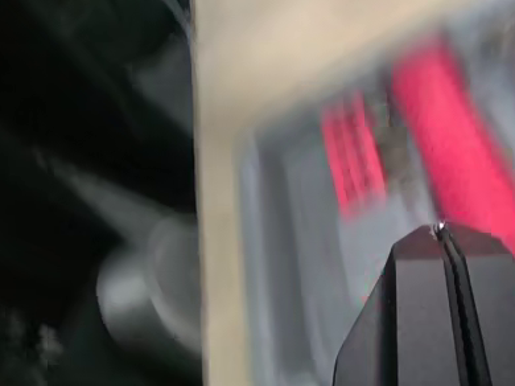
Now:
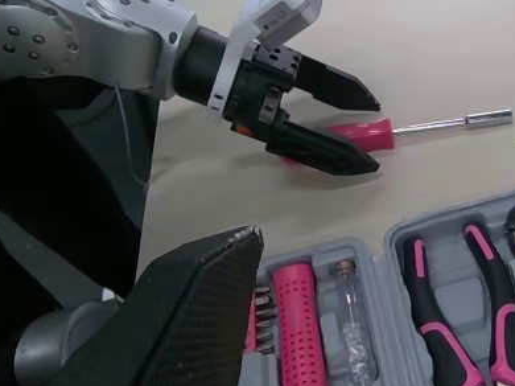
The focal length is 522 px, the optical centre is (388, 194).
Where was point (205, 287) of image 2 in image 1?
on the gripper
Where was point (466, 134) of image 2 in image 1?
out of view
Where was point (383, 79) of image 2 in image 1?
out of view
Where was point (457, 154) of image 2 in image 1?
out of view
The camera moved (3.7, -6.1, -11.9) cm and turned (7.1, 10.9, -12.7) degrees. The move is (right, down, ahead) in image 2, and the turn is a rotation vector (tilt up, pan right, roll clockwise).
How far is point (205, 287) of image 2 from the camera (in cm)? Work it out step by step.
Match in image 1: it moves with the camera, so can't triangulate
Estimated depth ≈ 7.4 cm
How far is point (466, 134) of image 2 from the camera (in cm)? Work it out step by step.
Match in image 1: out of view, so can't triangulate
Estimated depth ≈ 38.4 cm
